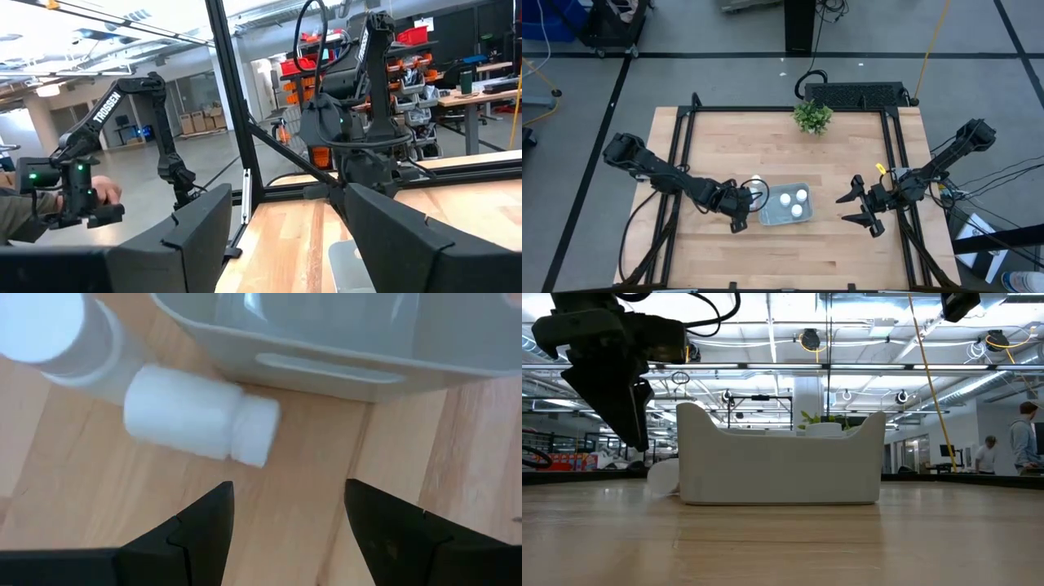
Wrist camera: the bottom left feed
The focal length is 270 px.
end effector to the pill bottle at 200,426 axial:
2.0 cm
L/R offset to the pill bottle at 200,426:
3.9 cm to the left
